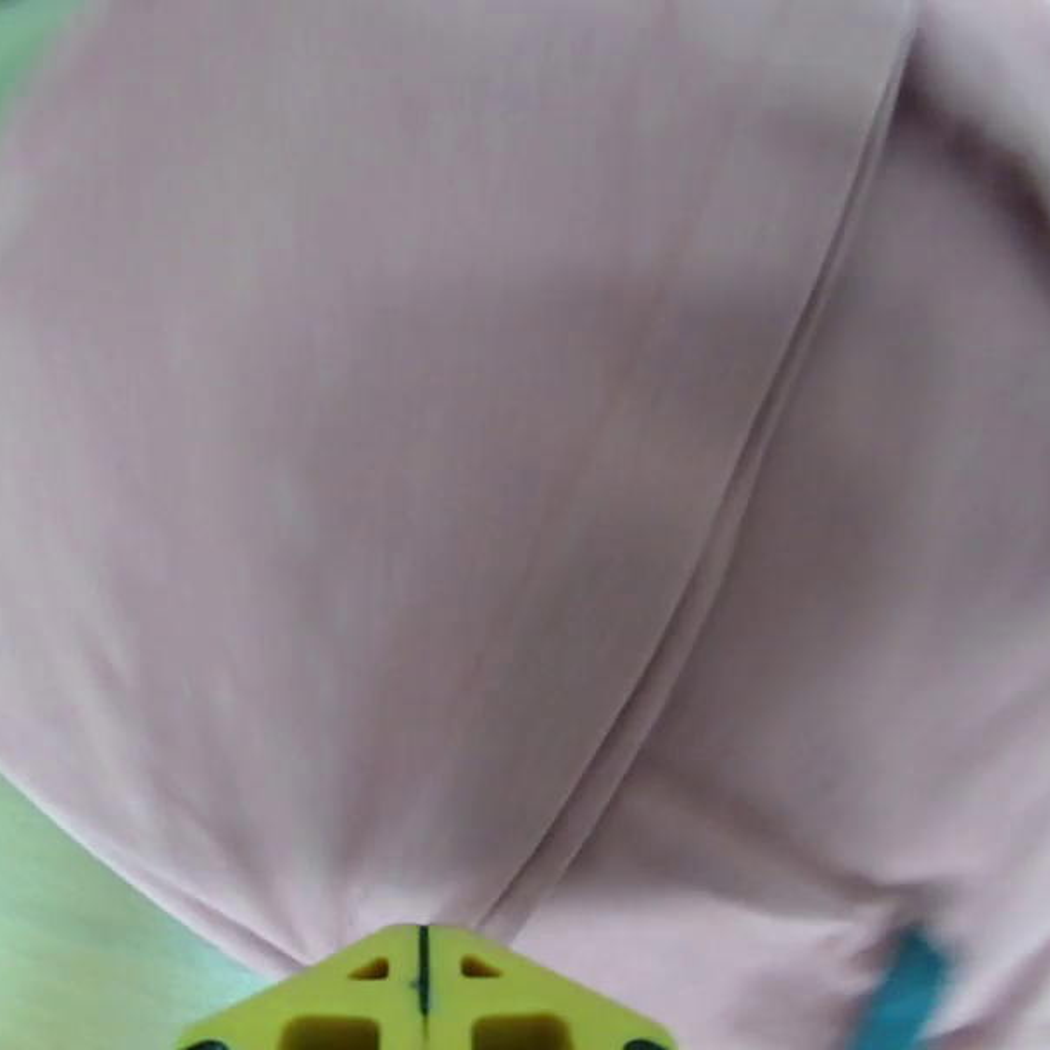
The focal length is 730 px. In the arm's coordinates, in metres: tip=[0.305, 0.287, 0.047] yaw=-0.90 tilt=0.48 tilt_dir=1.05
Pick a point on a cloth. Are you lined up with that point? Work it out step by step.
Cloth: pixel (522, 472)
Where the gripper would land: (489, 837)
Offset right in the picture ≈ 0.005 m
Offset up in the picture ≈ 0.065 m
Picture right, in the arm's axes = (cos(yaw), sin(yaw)) = (cos(-0.90), sin(-0.90)) = (0.622, -0.783)
Picture up, in the arm's axes = (-sin(yaw), cos(yaw)) = (0.783, 0.622)
Move = offset right × picture right + offset up × picture up = 0.005 × (0.622, -0.783) + 0.065 × (0.783, 0.622) = (0.054, 0.037) m
Target = tip + move = (0.305, 0.287) + (0.054, 0.037) = (0.359, 0.324) m
Distance to move = √(0.054² + 0.037²) = 0.065 m
Lined up (within 0.02 m)? 0.065 ≥ 0.02, so no
